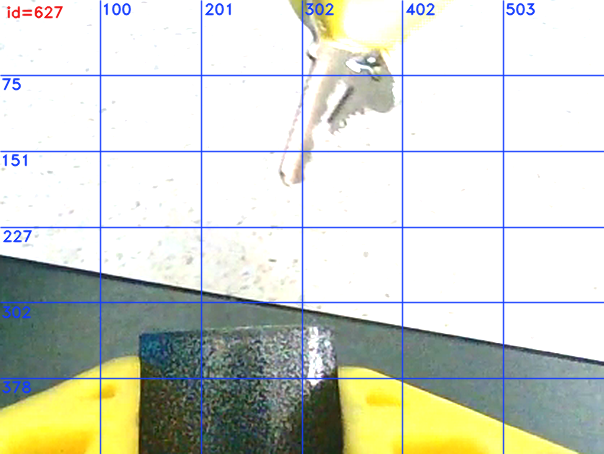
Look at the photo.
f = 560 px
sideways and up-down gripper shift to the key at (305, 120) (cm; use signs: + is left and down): [-1.0, -4.2]
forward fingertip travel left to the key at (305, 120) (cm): 1.9
